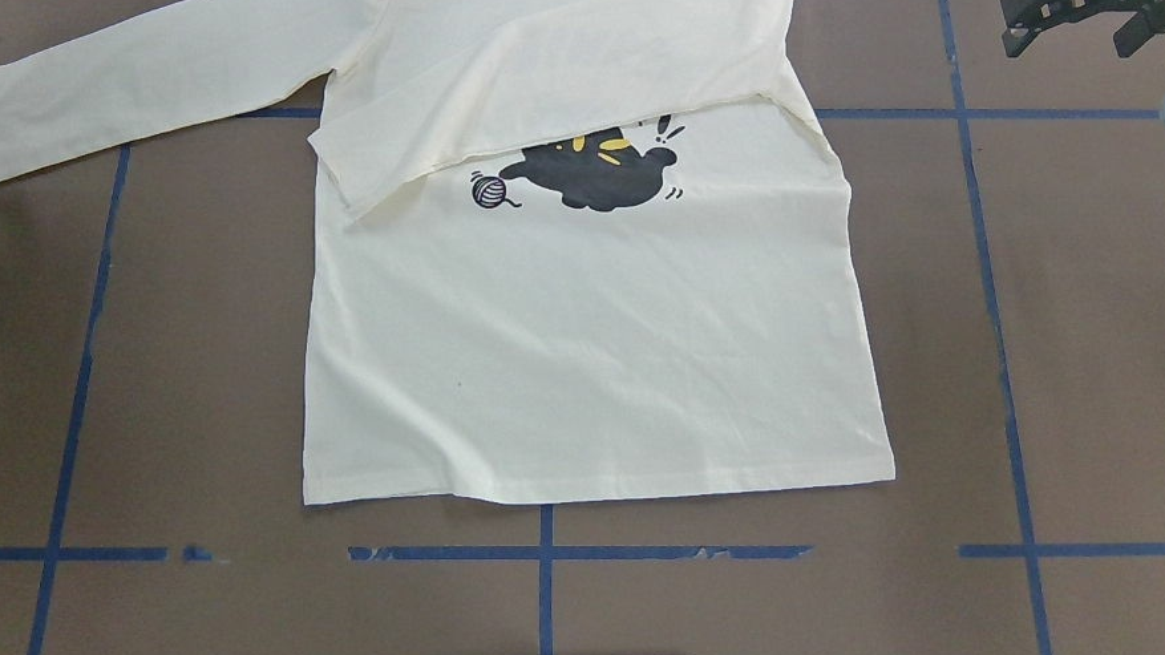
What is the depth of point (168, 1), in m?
0.934
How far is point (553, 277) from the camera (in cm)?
83.8
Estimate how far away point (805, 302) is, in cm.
82.9
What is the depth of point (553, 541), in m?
0.760
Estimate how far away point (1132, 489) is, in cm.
78.6
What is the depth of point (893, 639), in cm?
73.6
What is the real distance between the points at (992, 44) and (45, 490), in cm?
96.2
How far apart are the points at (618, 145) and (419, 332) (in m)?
0.257
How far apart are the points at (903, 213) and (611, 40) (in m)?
0.326
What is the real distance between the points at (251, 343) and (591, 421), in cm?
30.6
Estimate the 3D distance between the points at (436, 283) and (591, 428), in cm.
18.8
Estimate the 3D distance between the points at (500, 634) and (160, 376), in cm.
36.3
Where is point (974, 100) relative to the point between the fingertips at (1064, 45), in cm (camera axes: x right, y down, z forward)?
0.4, 1.9, 17.5
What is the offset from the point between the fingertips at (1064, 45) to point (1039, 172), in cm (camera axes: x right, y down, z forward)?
5.7, 9.1, 15.3
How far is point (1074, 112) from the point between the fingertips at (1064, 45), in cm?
19.7
